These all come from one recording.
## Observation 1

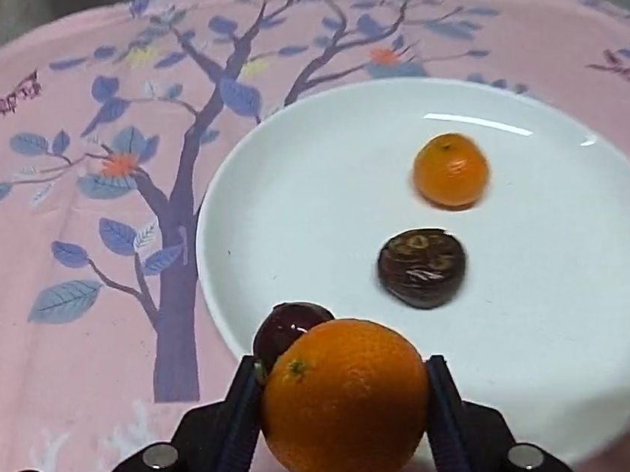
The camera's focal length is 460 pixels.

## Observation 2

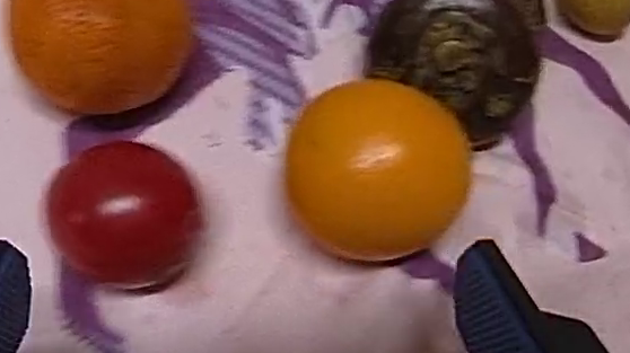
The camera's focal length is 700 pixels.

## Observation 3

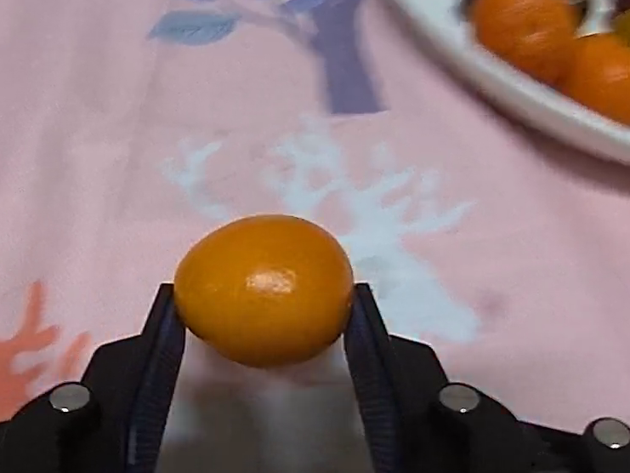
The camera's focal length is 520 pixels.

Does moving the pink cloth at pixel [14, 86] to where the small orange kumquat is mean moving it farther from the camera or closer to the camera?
Closer
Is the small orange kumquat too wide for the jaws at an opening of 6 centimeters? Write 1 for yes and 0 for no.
0
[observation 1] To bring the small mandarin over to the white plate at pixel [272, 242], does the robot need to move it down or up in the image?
Down
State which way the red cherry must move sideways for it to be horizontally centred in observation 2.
Right
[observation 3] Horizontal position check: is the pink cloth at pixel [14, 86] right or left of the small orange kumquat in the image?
Left
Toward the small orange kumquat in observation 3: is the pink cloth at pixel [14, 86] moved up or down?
Down
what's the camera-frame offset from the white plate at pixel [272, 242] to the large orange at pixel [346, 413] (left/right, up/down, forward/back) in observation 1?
4 centimeters to the right, 4 centimeters down and 14 centimeters back
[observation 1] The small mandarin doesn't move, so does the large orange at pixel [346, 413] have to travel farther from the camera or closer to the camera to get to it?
Farther
